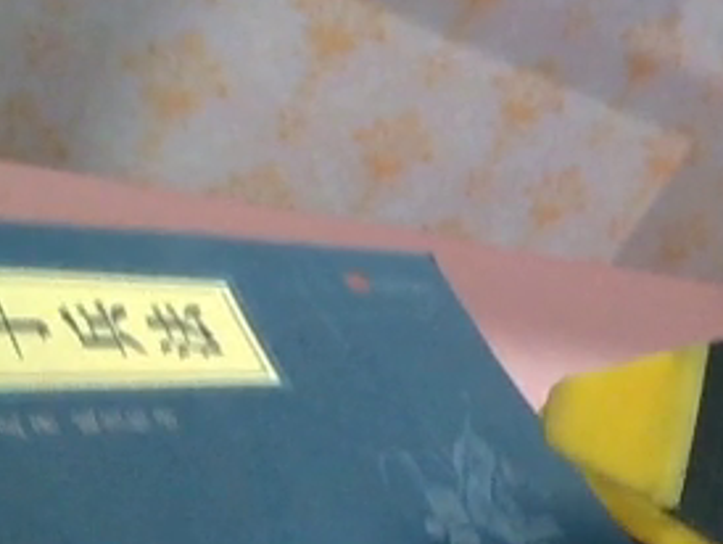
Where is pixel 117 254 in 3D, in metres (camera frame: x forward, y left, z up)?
(0.237, 0.053, 0.003)

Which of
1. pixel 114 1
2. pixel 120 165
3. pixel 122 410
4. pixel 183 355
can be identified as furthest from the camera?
pixel 120 165

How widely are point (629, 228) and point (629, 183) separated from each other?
0.043 m

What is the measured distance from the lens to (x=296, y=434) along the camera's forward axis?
223 millimetres

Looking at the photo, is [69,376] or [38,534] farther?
[69,376]

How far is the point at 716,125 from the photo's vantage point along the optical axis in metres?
0.751

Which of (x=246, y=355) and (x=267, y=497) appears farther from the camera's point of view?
(x=246, y=355)

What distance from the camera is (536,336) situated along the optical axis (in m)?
0.356

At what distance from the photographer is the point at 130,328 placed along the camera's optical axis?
22.2cm

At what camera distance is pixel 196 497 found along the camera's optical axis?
0.645 ft

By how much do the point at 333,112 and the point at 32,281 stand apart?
0.427 meters

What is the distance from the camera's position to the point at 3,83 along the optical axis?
55.4 cm

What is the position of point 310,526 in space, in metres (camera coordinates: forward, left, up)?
(0.204, 0.010, -0.050)

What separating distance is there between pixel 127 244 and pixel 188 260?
0.014 meters

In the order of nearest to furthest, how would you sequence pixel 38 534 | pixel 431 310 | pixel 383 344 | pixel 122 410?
pixel 38 534 → pixel 122 410 → pixel 383 344 → pixel 431 310

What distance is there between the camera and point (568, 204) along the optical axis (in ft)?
2.450

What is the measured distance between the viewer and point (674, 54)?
0.697 m

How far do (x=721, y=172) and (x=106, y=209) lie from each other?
59.4 cm

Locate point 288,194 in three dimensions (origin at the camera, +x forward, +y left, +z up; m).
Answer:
(0.655, 0.042, 0.046)

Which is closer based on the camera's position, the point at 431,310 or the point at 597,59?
the point at 431,310

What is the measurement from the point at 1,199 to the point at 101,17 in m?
0.290

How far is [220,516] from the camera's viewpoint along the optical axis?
19.6 cm

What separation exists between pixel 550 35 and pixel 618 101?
8.3cm
